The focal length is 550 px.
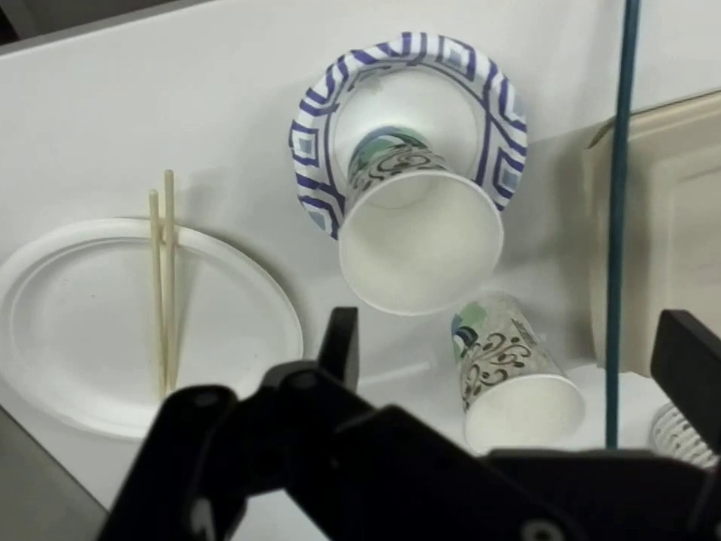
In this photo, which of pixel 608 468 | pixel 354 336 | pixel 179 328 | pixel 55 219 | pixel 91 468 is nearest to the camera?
pixel 608 468

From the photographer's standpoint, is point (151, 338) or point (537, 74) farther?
point (151, 338)

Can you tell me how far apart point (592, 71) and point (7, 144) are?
37.5 cm

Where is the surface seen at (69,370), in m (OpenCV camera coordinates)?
(-0.234, 0.080, 0.463)

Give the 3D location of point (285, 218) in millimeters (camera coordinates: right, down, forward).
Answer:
(-53, -38, 403)

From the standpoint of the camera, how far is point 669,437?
0.543 meters

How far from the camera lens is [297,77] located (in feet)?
1.140

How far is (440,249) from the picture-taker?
1.021ft

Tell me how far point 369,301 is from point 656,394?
39.9 cm

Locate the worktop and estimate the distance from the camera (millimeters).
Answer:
[67,143], 361 millimeters

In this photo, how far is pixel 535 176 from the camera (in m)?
0.397

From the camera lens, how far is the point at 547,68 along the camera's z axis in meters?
0.353

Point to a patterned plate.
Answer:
(510, 143)

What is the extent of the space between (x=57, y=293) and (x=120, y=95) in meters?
0.163

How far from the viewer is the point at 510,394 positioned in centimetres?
36.8

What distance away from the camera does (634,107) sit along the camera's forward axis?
1.202 feet

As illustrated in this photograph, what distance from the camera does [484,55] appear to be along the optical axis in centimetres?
34.6

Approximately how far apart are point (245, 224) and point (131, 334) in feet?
0.450

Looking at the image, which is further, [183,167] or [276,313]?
[276,313]
